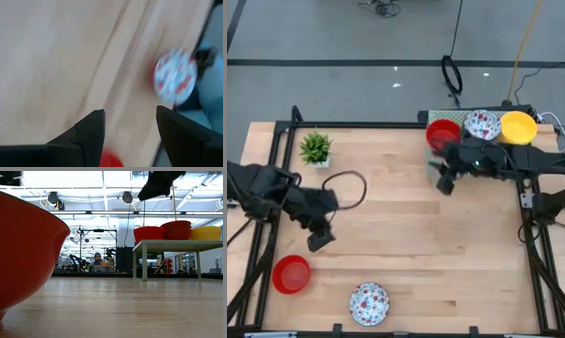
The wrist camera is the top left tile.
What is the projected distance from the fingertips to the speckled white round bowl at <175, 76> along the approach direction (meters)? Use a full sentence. The remaining forward travel before the fingers are even with the speckled white round bowl at <175, 76> is 0.237 m.
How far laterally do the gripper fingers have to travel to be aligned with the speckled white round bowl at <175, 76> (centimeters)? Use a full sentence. To be in line with the speckled white round bowl at <175, 76>, the fingertips should slide 12.9 cm to the right.
